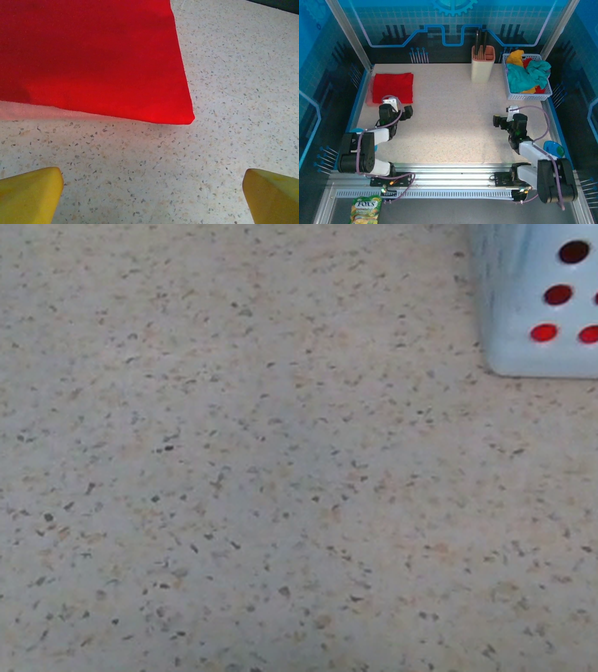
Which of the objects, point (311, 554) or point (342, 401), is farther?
point (342, 401)

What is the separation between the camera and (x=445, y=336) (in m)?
0.248

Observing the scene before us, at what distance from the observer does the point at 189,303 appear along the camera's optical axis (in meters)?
0.265

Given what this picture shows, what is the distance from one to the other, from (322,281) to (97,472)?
11.8 cm

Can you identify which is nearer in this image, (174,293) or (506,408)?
(506,408)

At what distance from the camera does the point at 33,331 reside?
259mm

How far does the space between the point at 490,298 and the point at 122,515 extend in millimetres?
138

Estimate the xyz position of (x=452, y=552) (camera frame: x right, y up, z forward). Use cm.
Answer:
(4.4, -3.0, 19.1)

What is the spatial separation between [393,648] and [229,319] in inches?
5.60

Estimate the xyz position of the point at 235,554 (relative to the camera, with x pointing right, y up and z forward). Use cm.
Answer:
(-1.8, -3.1, 19.3)

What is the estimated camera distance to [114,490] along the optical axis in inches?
8.24

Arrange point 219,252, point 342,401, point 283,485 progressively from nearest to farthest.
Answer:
point 283,485
point 342,401
point 219,252

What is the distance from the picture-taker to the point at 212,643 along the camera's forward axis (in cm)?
17.6

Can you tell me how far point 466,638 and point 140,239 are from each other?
0.702 ft

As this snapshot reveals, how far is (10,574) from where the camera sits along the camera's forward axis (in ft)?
0.628

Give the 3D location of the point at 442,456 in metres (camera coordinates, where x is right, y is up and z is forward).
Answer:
(0.045, -0.003, 0.214)

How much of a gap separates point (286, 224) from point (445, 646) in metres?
0.197

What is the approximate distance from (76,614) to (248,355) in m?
0.110

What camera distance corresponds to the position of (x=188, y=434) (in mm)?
223

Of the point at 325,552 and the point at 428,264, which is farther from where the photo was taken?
the point at 428,264

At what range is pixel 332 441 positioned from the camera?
21.9cm

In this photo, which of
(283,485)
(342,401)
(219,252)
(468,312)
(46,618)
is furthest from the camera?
(219,252)

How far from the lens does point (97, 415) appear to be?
0.230 meters
